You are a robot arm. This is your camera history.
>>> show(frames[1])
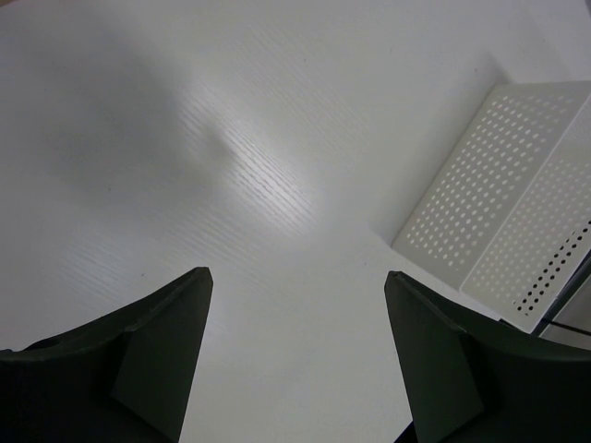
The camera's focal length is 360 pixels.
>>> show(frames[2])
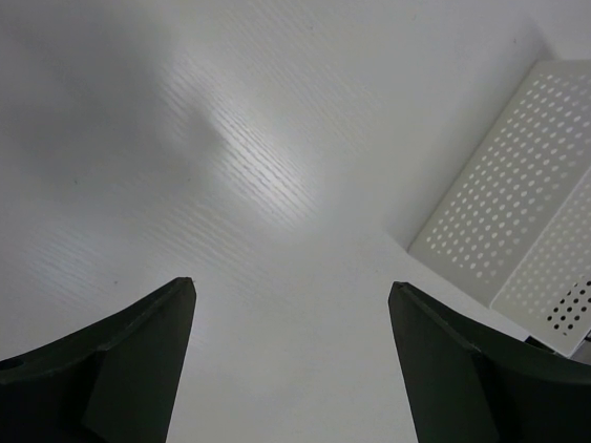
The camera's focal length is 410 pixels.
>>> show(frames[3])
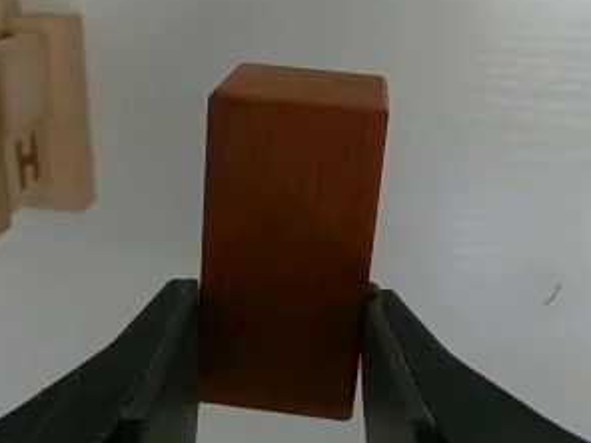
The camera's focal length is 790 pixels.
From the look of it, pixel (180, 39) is 285 mm from the camera.
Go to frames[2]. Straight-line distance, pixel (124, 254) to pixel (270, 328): 133 mm.
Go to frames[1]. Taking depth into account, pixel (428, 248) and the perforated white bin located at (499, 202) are 73 mm apart.
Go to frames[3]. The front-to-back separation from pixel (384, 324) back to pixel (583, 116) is 152 mm.
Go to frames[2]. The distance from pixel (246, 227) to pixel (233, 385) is 145 mm.
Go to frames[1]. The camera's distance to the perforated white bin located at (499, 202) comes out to 302 mm.
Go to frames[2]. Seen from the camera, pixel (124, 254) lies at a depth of 287 mm.
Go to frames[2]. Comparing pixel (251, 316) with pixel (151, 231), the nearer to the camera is pixel (151, 231).
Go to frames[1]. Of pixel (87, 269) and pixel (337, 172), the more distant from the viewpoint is pixel (337, 172).
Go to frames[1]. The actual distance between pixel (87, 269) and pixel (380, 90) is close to 290 mm.
